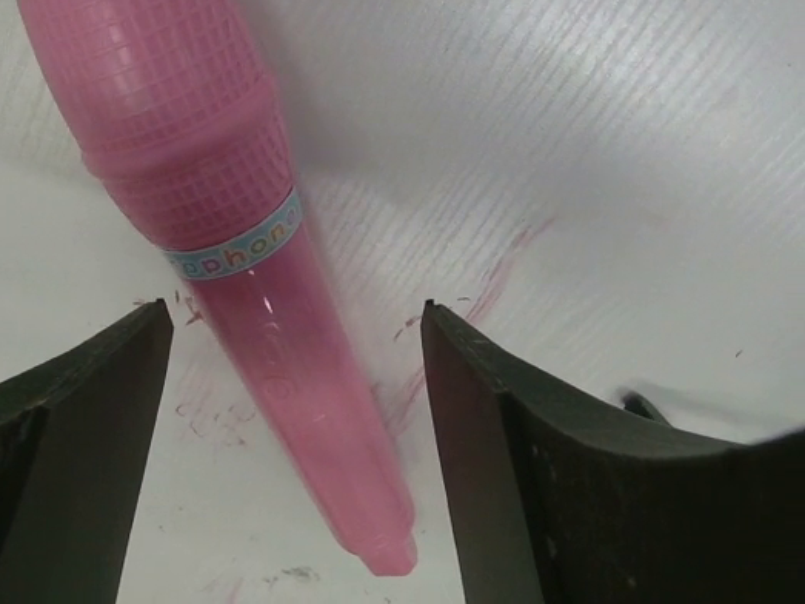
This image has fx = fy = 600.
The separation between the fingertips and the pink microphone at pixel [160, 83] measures 6.7 cm.
